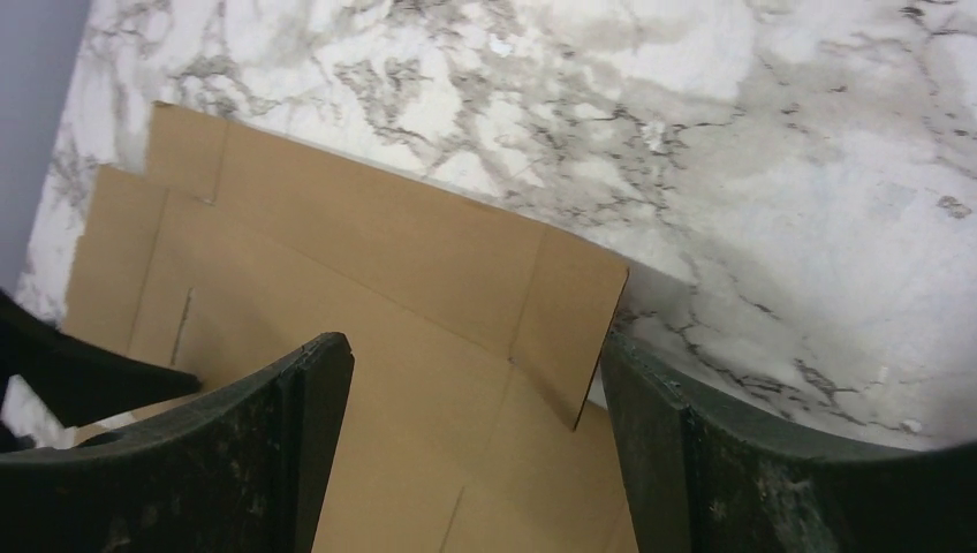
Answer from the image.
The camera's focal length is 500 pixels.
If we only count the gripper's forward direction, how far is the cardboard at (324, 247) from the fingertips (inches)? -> 4.4
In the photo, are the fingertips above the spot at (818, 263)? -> no
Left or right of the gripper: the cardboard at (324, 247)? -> left
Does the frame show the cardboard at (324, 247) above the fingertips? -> yes
